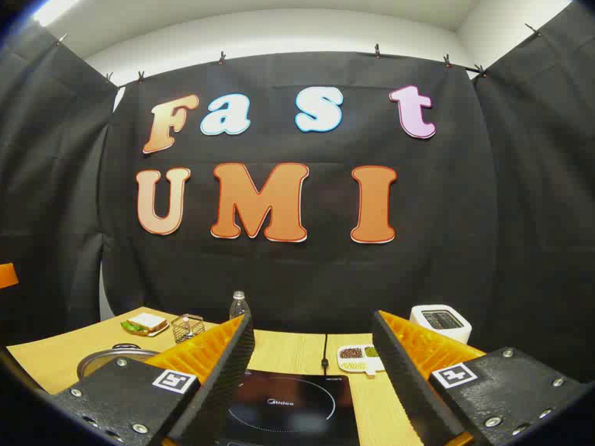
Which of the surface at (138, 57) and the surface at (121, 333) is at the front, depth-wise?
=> The surface at (121, 333)
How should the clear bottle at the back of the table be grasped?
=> Gently around its body, keeping it upright.
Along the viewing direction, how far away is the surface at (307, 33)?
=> 108.1 cm
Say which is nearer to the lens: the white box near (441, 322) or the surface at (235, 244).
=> The white box near (441, 322)
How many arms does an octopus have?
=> An octopus has eight arms.
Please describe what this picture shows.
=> The picture shows a gripper with two orange-padded fingers over a wooden-coloured table holding several kitchen items, in front of a black curtain decorated with large letters.
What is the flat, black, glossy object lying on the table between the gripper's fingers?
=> An electric cooktop.
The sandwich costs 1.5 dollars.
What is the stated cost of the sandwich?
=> The sandwich costs 1.5 dollars.
